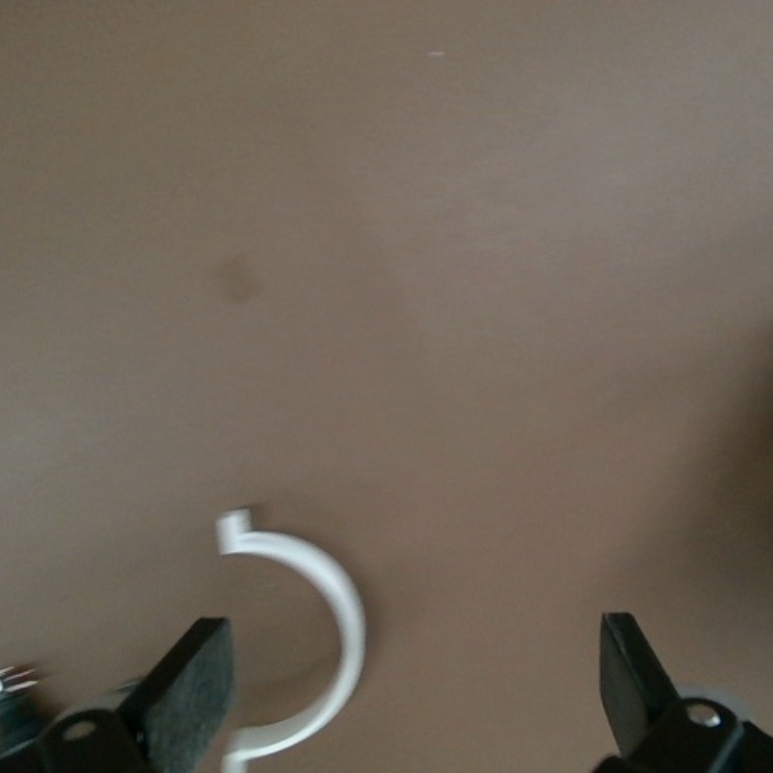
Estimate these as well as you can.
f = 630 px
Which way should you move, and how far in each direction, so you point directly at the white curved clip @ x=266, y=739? Left: 13.2cm, down: 21.9cm.
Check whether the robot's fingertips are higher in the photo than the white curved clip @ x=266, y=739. Yes.
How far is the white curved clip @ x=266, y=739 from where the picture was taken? 45.7cm.
